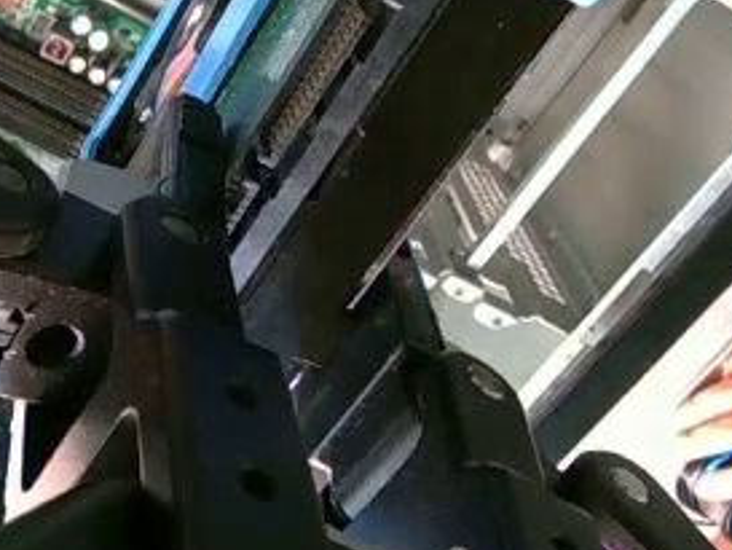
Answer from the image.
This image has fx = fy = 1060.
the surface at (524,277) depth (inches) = 15.0
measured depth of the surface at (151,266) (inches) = 4.2
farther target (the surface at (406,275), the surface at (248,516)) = surface at (406,275)
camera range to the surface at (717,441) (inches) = 22.6
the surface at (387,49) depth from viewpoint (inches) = 5.4
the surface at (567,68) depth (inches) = 19.0
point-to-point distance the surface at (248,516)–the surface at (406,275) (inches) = 3.0
